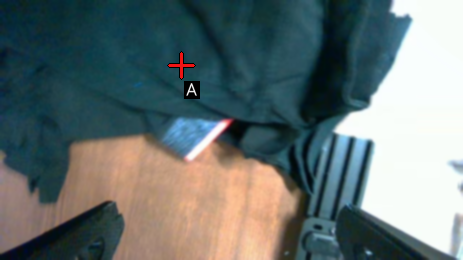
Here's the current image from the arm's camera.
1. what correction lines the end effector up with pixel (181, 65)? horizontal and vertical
Left 0.055 meters, up 0.027 meters
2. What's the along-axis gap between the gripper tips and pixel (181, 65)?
0.194 meters
